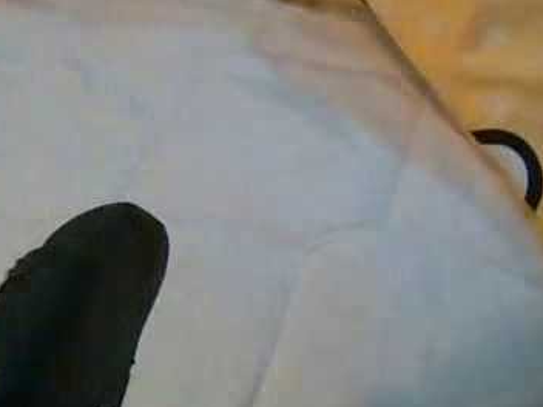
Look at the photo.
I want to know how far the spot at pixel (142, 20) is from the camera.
0.359 m from the camera.

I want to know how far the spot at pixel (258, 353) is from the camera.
0.240 m from the camera.

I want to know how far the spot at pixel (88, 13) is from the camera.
0.377 m from the camera.

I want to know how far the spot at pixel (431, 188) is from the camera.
0.257 m from the camera.

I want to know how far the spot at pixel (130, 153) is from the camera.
0.302 m from the camera.

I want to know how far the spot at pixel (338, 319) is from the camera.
0.241 m from the camera.

